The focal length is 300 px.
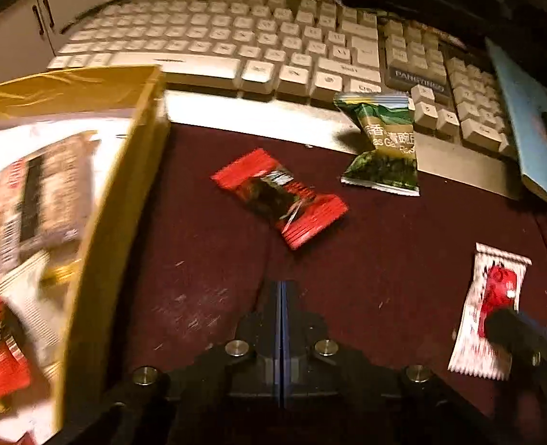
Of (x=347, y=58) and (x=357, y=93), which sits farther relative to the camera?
(x=347, y=58)

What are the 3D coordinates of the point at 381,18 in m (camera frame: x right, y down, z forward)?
(0.100, -0.190, 0.215)

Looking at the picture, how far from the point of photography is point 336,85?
0.580 feet

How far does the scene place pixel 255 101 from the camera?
0.621 ft

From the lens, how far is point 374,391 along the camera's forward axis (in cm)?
6.1

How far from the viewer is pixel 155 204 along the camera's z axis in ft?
0.489

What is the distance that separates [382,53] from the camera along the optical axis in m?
0.201

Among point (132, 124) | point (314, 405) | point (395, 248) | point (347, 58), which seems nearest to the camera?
point (314, 405)

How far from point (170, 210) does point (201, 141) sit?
0.165ft

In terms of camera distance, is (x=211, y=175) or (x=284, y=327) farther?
(x=211, y=175)

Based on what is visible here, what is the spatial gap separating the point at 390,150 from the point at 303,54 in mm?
98

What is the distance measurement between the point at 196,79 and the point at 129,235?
0.116m

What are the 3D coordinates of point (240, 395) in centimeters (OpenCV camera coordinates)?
(-0.8, 4.3, 6.4)

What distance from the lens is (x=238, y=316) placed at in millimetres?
125

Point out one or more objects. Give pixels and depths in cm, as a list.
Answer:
- white keyboard (245, 41): 18.9 cm
- red snack packet (279, 196): 14.7 cm
- green snack packet (382, 144): 15.0 cm
- yellow-rimmed box (116, 204): 11.2 cm

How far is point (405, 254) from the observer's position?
0.147 metres

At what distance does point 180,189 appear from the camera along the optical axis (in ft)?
0.508
